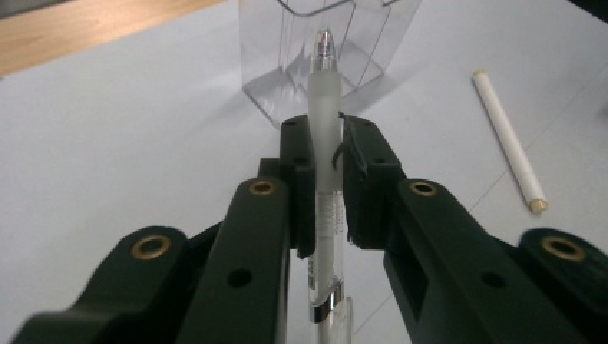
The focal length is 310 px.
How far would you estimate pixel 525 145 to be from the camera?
0.274 metres

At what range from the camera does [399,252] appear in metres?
0.077

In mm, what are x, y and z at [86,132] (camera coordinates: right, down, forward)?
(-155, -28, 221)

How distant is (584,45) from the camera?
0.370m

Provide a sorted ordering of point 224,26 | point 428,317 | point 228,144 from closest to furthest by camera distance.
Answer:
1. point 428,317
2. point 228,144
3. point 224,26

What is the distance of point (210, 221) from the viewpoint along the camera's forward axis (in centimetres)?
20.1

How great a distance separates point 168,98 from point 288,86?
10.7 cm

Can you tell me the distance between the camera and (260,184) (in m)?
0.077

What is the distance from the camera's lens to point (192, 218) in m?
0.201

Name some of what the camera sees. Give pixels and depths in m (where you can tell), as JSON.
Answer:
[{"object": "clear holder", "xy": [364, 46]}, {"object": "pen", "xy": [326, 144], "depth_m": 0.099}]

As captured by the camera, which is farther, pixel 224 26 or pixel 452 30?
pixel 452 30

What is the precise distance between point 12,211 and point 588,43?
1.899ft

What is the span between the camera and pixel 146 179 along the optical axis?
209 millimetres

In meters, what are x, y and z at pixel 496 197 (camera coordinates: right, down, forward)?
(0.151, 0.020, 0.242)

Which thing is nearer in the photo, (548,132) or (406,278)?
(406,278)

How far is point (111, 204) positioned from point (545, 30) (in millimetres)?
490

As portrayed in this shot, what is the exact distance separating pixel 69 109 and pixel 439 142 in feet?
0.951

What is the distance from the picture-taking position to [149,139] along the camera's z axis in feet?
0.737
